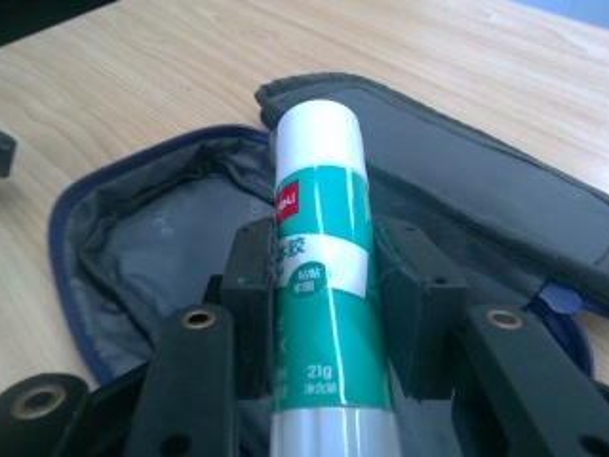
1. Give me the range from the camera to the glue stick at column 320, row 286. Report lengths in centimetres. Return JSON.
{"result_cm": 8.5}
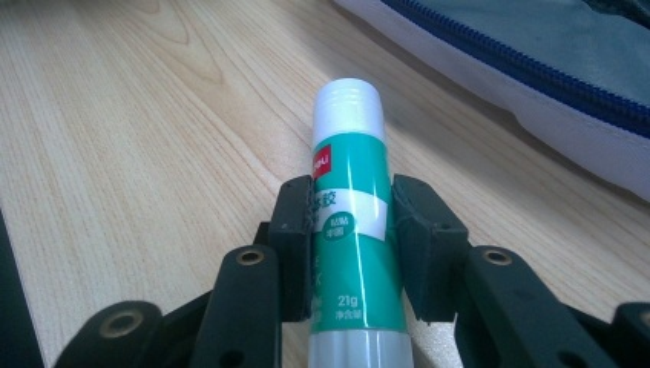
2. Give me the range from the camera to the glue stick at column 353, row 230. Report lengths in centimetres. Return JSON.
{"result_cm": 8.0}
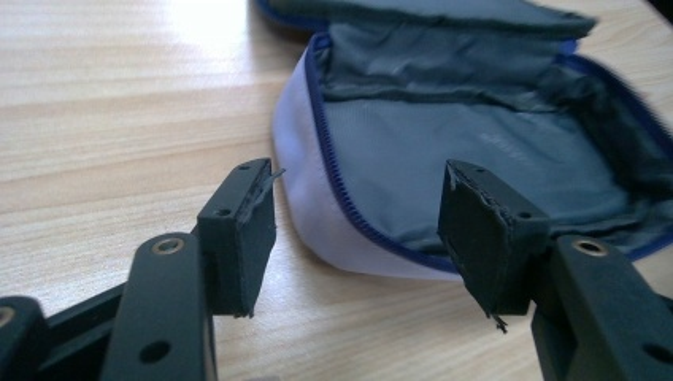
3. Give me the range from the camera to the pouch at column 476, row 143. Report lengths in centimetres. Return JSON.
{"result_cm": 19.7}
